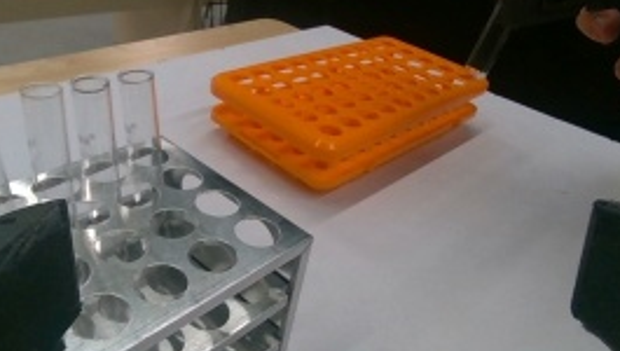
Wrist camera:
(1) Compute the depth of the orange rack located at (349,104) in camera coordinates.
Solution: ~0.393 m.
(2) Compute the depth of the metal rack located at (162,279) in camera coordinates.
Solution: ~0.171 m.
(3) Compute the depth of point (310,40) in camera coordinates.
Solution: ~0.646 m.
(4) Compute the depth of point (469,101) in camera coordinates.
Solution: ~0.467 m.
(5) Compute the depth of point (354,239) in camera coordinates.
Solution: ~0.330 m.
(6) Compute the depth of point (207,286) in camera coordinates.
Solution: ~0.172 m.
